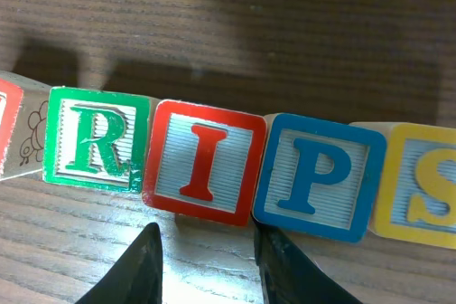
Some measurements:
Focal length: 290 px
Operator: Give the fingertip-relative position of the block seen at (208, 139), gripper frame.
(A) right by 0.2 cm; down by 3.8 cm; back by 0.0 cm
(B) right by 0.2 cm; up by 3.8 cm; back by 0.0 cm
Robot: B
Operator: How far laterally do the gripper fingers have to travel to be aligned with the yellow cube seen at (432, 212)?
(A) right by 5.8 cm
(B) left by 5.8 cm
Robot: A
